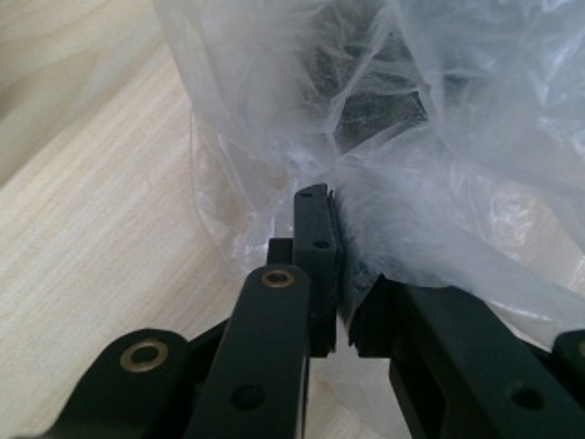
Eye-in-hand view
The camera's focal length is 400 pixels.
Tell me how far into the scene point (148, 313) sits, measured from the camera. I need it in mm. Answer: 126
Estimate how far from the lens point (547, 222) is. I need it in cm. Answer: 13.8
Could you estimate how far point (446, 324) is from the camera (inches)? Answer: 2.5
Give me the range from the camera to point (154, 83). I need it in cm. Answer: 14.4
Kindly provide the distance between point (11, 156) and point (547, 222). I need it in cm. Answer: 18.5
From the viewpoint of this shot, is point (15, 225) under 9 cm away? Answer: nope
